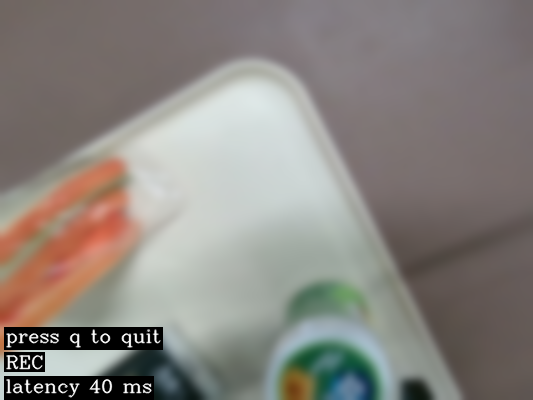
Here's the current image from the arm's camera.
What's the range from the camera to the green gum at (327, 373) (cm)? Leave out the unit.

19.0

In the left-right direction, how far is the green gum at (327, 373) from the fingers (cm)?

right by 2.0

